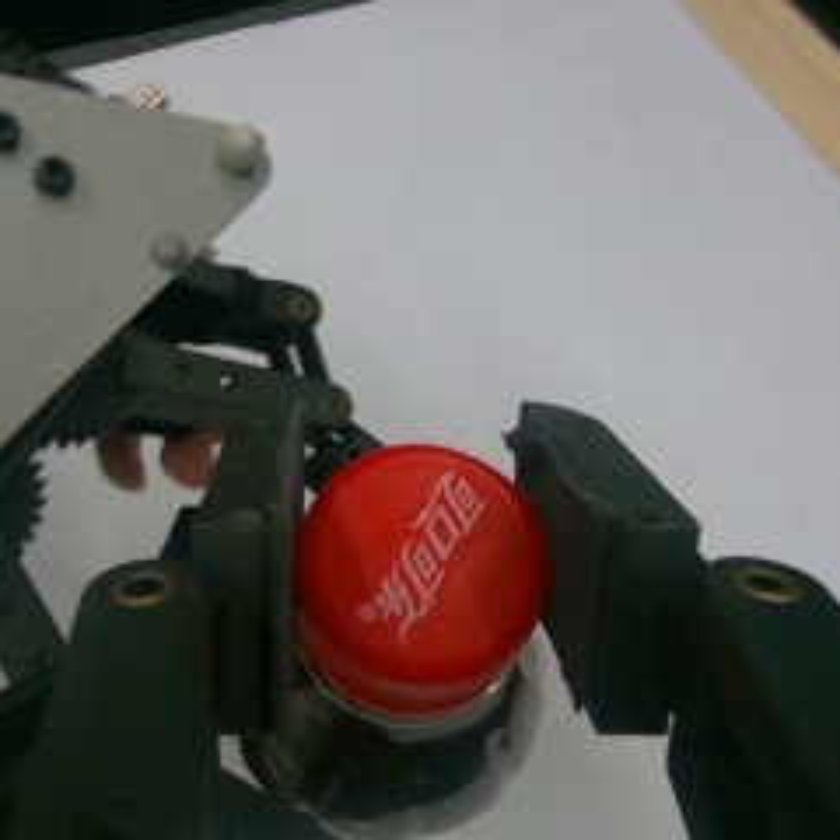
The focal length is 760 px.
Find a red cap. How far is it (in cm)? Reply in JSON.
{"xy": [421, 551], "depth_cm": 10.2}
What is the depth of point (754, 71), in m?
0.46
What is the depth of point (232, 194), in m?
0.08
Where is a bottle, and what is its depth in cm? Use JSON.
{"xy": [393, 747], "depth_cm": 12.0}
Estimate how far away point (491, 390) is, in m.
0.34
